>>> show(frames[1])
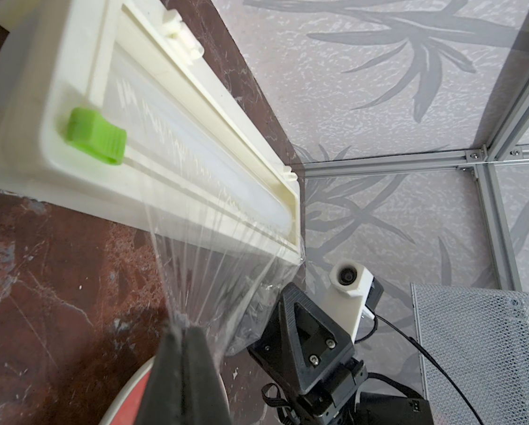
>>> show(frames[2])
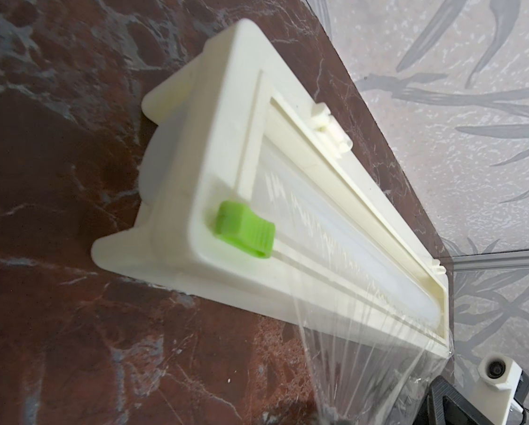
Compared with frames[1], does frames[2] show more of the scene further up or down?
up

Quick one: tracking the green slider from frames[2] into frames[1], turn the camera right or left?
left

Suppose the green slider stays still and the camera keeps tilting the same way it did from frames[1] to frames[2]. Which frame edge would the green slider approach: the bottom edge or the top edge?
the bottom edge

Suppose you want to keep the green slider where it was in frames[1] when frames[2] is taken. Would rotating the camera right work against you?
no

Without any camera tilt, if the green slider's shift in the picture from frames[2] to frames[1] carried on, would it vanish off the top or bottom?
top

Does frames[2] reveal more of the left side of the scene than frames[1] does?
yes

